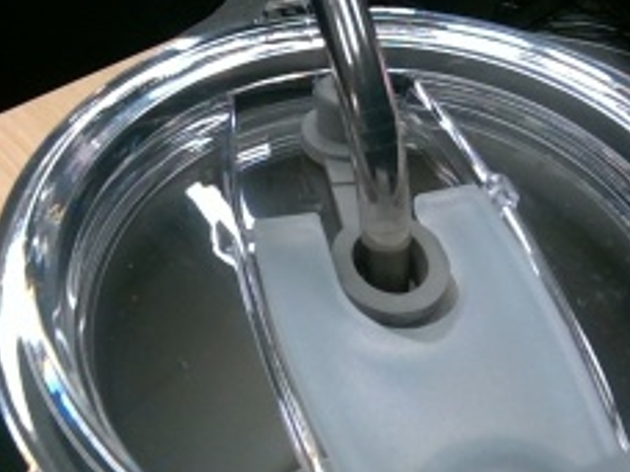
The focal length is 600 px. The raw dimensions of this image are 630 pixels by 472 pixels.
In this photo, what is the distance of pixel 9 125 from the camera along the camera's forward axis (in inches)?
21.78

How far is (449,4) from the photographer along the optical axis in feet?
4.91

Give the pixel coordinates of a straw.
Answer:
[352, 53]

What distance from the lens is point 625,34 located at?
1.77 metres

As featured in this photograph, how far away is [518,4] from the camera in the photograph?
169.7cm
